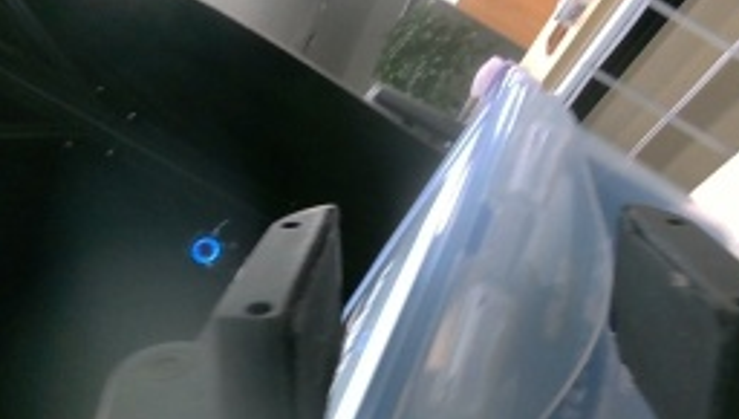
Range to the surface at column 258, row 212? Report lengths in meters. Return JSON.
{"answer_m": 1.46}

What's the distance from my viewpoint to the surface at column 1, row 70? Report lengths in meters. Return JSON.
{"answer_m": 1.39}

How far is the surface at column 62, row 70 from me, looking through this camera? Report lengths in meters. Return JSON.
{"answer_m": 1.43}

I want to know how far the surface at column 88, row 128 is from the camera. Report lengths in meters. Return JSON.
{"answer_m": 1.45}

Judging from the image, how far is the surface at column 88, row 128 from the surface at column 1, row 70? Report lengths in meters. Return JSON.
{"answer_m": 0.20}

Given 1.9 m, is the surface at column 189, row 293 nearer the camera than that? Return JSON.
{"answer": true}

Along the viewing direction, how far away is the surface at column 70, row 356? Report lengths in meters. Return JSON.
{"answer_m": 1.27}

